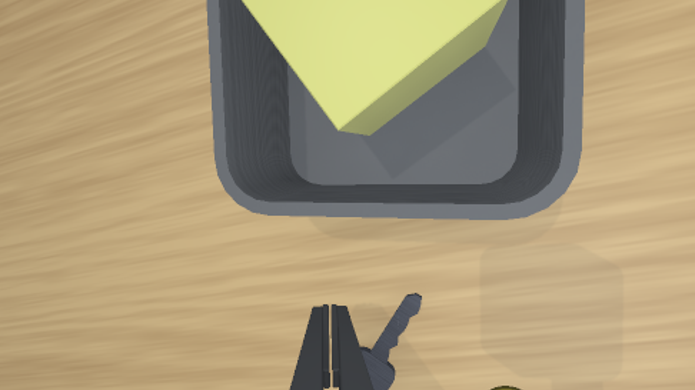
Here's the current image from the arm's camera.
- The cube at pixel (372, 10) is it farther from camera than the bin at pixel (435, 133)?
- No.
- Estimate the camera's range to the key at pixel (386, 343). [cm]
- Looks like 16.0 cm.
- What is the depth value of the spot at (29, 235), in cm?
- It's about 19.9 cm away.
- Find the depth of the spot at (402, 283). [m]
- 0.158 m, roughly.
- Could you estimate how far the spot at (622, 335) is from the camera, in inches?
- Roughly 5.6 in.
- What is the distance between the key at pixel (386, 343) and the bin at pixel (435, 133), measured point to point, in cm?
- Around 8.6 cm, point to point.
